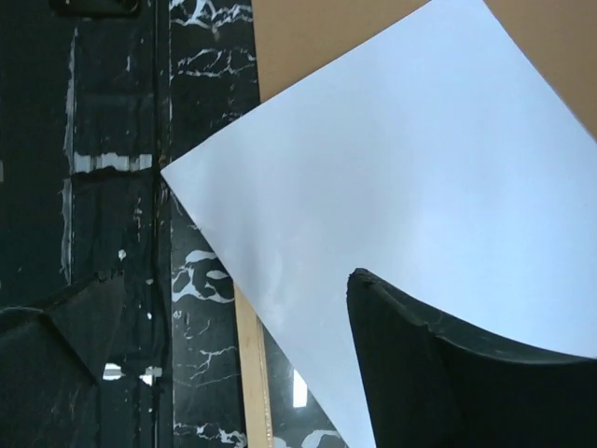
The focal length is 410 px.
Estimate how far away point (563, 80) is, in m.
0.333
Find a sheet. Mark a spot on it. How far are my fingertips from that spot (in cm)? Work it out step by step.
Where the fingertips would meet: at (232, 276), depth ≈ 14.9 cm
Sheet: at (416, 170), depth ≈ 32.4 cm
Ahead = object depth - fingertip depth = 32.4 - 14.9 = 17.5 cm
Right of the fingertips ≈ 13.9 cm
Down from the fingertips ≈ -6.4 cm
Distance = √(ahead² + right² + down²) = √(17.5² + 13.9² + (-6.4)²) = 23.2 cm
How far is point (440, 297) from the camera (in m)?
0.321
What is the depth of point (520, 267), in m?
0.327
